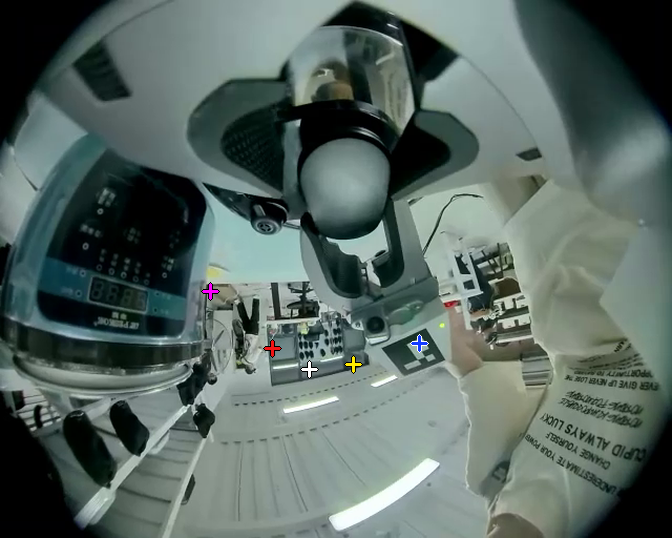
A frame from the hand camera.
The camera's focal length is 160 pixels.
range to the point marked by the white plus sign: 4.44m.
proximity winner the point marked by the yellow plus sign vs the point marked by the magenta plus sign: The point marked by the magenta plus sign.
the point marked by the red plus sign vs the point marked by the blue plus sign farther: The point marked by the red plus sign.
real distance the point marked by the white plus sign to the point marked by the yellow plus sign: 1.51m.
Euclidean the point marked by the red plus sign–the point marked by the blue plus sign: 5.05m.
